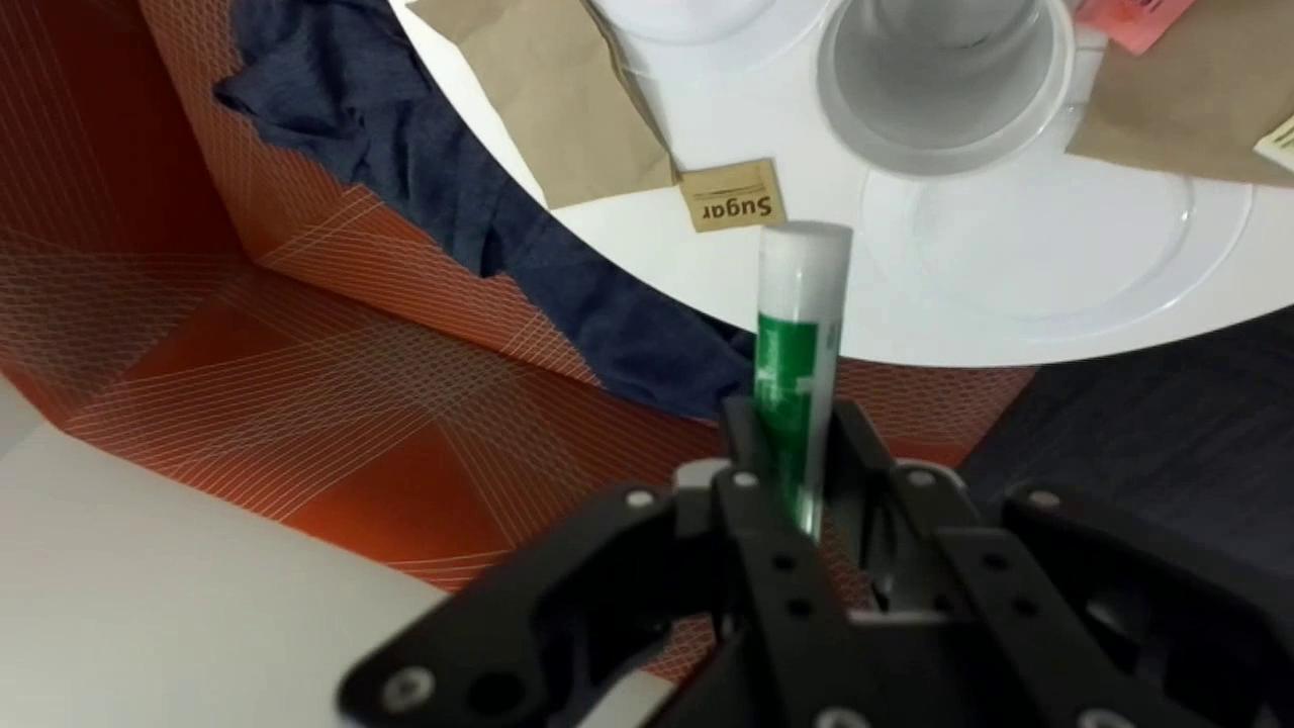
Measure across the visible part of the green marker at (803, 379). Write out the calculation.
Real size: about 1.6 cm
Edges: (753, 374), (834, 383)
Size in the image = sqrt((834 - 753)^2 + (383 - 374)^2) = 81 px
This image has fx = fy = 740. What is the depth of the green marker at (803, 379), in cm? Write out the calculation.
Depth = focal length * real size / size in the image = 740 * 1.6 / 81 = 14.6 cm
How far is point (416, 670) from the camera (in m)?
0.084
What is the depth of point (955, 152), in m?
0.301
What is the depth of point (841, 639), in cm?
8.2
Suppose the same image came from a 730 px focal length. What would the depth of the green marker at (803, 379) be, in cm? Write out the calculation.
Depth = focal length * real size / size in the image = 730 * 1.6 / 81 = 14.4 cm
